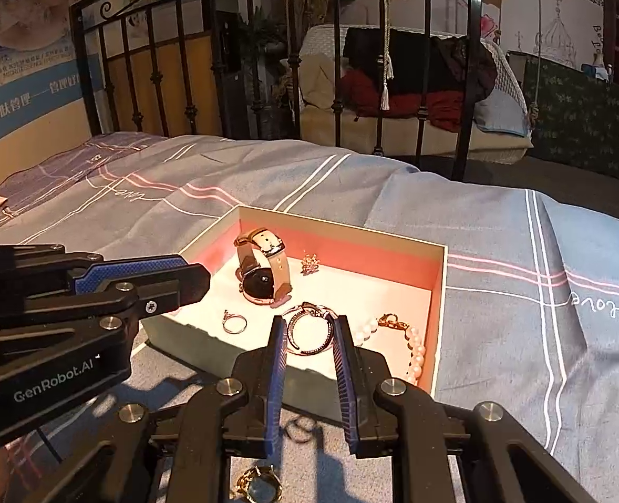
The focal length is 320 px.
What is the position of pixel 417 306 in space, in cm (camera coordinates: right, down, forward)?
(9.0, 4.6, 25.8)

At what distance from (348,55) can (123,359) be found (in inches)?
64.25

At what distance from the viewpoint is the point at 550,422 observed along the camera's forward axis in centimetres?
15.0

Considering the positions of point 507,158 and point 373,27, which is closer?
point 507,158

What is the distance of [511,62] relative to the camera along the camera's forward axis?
1612 millimetres

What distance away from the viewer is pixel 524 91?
5.262ft

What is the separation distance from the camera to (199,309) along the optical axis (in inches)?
10.10

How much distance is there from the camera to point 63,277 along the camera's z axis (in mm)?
115

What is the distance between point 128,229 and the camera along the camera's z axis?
0.35m

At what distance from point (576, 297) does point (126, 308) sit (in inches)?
13.48

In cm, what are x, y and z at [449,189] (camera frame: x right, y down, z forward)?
(19.4, -8.5, 41.4)

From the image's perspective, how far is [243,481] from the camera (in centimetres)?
14.2

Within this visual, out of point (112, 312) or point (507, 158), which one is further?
point (507, 158)

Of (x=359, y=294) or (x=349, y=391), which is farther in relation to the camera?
(x=359, y=294)

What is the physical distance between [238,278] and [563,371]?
28.7cm

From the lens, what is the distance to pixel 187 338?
186 mm

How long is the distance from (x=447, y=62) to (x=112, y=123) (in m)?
1.46
